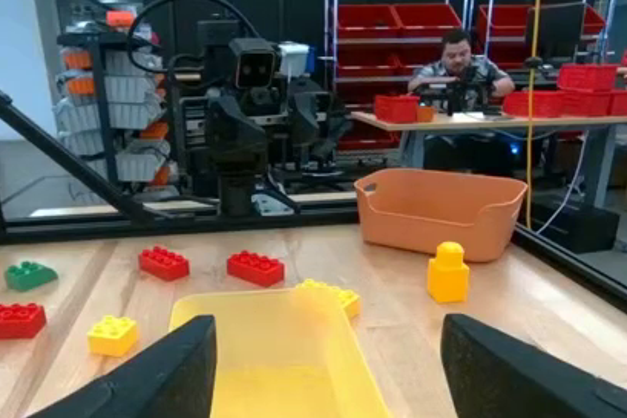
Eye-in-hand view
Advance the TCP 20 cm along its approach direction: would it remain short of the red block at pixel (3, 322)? Yes
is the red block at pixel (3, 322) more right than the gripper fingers No
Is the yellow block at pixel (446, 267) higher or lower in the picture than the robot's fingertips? Higher
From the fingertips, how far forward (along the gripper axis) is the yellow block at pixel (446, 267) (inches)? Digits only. 14.1
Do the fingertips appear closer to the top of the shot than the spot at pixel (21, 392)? Yes
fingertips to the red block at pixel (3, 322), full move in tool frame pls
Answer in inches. 10.4 left / 6.5 down / 11.9 forward
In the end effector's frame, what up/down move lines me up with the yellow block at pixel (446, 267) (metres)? 0.133 down
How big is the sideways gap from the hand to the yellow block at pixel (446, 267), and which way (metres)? 0.155 right
